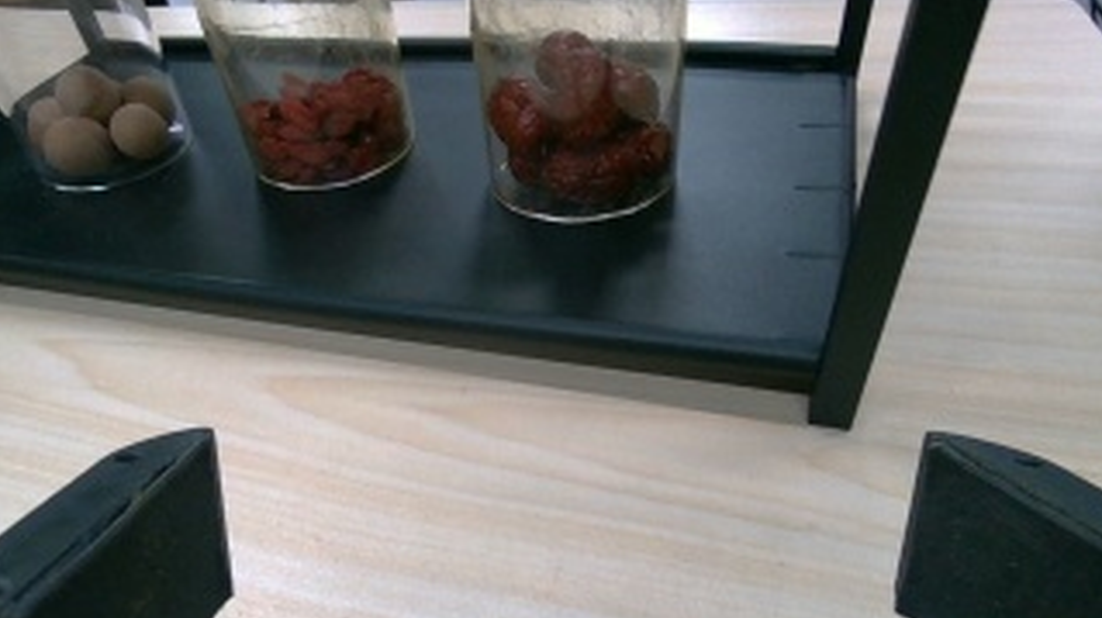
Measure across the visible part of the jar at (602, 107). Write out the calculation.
True size ≈ 6.1 cm
Opposite edges: (481, 107), (678, 107)
Size in pixels = 678 - 481 = 197 px
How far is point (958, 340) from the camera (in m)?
0.199
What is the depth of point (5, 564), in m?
0.063
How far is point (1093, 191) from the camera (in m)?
0.241
